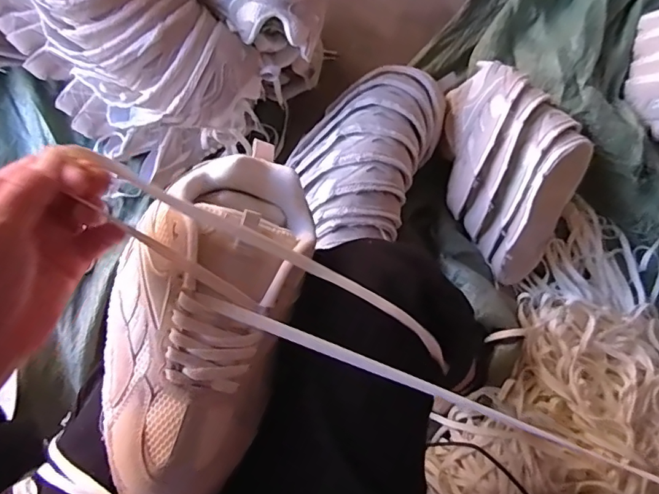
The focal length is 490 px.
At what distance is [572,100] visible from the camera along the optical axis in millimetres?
774

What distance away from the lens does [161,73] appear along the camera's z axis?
0.59 metres

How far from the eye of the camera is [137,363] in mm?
322

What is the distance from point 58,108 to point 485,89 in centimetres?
66.7

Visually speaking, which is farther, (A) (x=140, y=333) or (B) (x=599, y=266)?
(B) (x=599, y=266)

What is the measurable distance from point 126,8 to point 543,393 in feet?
2.34

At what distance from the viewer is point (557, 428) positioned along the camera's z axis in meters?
0.64

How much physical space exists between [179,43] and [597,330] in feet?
2.25

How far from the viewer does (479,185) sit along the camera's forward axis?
27.92 inches

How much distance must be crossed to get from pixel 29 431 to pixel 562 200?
779 mm

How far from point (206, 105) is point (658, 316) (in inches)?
29.11

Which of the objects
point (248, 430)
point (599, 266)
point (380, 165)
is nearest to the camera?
point (248, 430)

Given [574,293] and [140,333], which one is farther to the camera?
[574,293]

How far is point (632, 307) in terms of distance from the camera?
2.508 ft

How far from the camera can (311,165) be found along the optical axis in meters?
0.67

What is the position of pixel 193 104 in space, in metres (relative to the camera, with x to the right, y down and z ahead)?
(-0.165, -0.173, 0.592)

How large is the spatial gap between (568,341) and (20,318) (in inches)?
27.21

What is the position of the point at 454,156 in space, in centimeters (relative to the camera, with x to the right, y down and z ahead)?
(18.7, -13.7, 75.9)

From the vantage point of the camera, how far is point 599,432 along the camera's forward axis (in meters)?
0.66

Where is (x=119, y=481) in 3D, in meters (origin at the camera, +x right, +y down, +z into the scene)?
(-0.141, 0.157, 0.318)

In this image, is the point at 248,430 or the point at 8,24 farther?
the point at 8,24

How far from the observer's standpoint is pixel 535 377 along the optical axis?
0.69m

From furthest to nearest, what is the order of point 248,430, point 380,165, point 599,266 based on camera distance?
1. point 599,266
2. point 380,165
3. point 248,430
